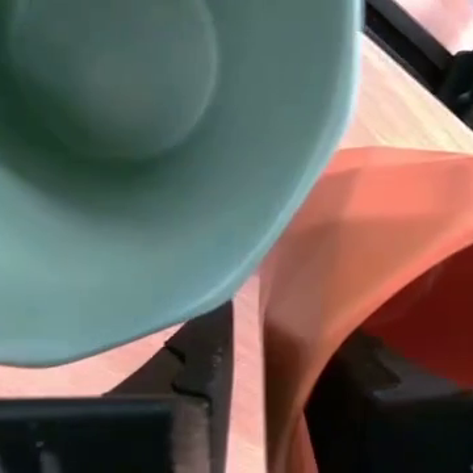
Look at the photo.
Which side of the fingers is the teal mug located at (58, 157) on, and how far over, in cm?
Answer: Left 6.0 centimetres
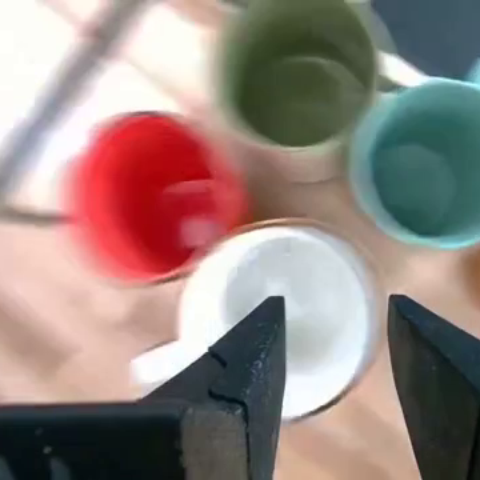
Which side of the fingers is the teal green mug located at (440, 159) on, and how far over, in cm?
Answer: Right 8.8 centimetres
